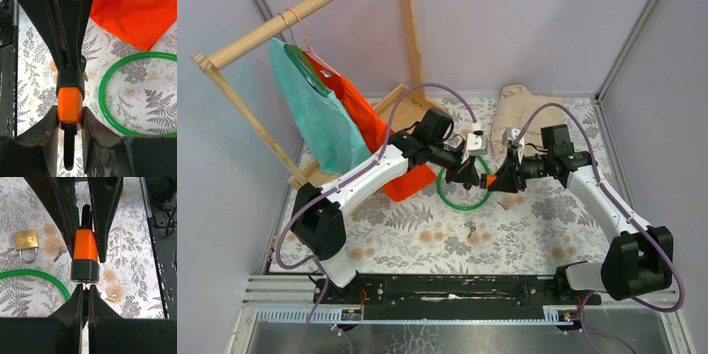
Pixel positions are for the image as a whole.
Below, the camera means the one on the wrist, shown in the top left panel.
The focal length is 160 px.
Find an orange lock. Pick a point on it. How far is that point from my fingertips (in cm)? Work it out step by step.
Where the fingertips would meet: pixel (70, 110), depth ≈ 14.9 cm
Orange lock: pixel (69, 101), depth ≈ 11.5 cm
Forward = object depth − fingertip depth = 11.5 − 14.9 = -3.4 cm
Right of the fingertips ≈ -0.1 cm
Down from the fingertips ≈ -1.0 cm
Distance = √(forward² + right² + down²) = √((-3.4)² + (-0.1)² + (-1.0)²) = 3.5 cm
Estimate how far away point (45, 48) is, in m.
0.44
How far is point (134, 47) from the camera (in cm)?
36.5
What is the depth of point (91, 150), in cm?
7.9
